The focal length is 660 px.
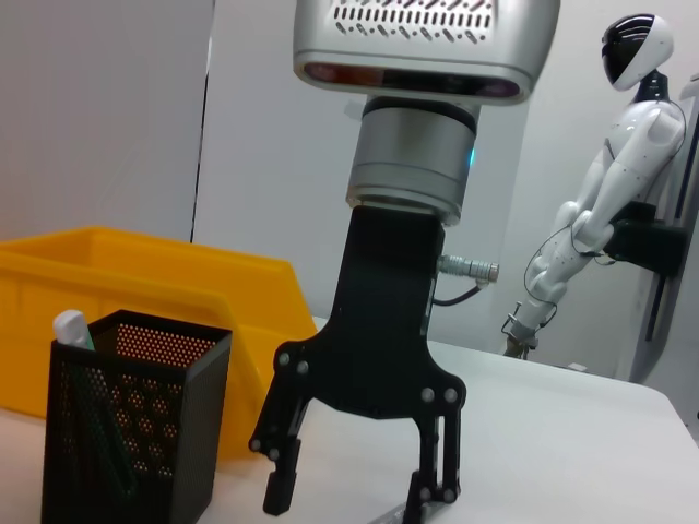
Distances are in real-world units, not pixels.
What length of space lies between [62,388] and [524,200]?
2345 millimetres

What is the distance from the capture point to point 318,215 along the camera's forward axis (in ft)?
2.806

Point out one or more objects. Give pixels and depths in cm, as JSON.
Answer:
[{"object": "pen holder", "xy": [132, 419], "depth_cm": 33.5}, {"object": "white-capped green stick", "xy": [75, 329], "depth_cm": 33.7}]

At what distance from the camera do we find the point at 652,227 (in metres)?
1.884

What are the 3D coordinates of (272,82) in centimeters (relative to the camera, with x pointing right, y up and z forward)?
(-8.8, 22.9, 83.7)

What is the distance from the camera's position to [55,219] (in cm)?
61.6

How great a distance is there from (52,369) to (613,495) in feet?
1.298

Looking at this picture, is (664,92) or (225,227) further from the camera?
(664,92)

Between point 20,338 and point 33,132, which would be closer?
point 20,338

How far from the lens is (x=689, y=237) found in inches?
73.73

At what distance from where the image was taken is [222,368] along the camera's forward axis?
1.250ft

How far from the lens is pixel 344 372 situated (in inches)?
11.76

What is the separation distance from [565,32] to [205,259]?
219.7 cm

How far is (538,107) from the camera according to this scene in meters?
2.445

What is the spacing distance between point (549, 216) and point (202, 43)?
1927 millimetres

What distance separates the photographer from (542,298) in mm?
1923

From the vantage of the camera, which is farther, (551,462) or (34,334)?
(551,462)

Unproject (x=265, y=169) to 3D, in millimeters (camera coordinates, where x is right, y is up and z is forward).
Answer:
(-99, 123, 857)
